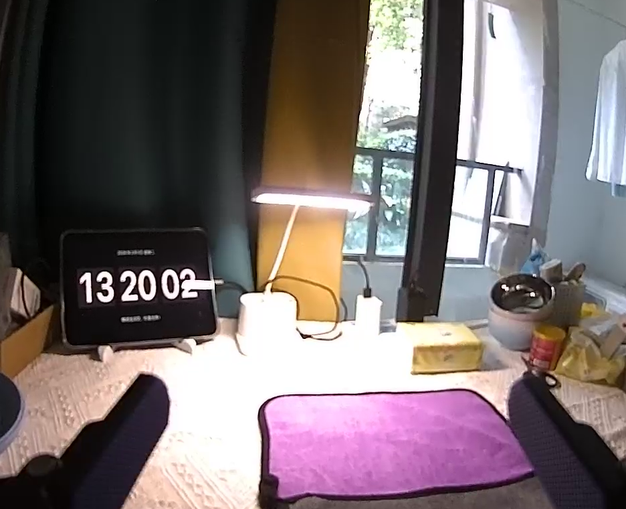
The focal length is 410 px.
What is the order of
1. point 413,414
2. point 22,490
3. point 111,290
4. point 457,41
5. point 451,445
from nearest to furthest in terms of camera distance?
point 22,490 → point 451,445 → point 413,414 → point 111,290 → point 457,41

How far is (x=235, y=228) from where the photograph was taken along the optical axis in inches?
26.10

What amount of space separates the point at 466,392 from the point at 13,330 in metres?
0.625

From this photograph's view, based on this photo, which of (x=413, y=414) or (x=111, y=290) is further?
(x=111, y=290)

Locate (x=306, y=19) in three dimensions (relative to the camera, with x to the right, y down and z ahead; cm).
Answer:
(-1.3, -35.7, 55.1)

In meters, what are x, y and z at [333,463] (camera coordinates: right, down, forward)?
(0.019, 0.211, 0.377)

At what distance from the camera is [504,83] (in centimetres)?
224.3

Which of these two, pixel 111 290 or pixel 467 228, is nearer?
pixel 111 290

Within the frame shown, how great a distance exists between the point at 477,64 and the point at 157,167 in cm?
230.6

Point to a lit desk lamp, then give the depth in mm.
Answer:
(271, 314), 644 mm

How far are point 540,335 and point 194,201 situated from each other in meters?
0.608

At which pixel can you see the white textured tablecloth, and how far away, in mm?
(178, 495), 311 mm

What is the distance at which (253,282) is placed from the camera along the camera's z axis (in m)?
0.700

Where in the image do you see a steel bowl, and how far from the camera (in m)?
(522,301), 0.670 m

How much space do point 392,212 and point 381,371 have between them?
2043 mm

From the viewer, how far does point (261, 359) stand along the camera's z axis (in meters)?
0.604

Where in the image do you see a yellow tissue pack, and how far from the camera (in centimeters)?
(445,347), 57.5 centimeters

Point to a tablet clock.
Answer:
(138, 287)

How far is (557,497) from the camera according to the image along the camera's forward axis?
70 mm

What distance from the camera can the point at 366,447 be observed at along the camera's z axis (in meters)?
0.404

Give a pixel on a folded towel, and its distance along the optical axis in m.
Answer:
[392,441], 0.413 m

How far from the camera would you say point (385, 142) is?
2.341 m

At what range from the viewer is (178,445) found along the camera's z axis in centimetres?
38.3
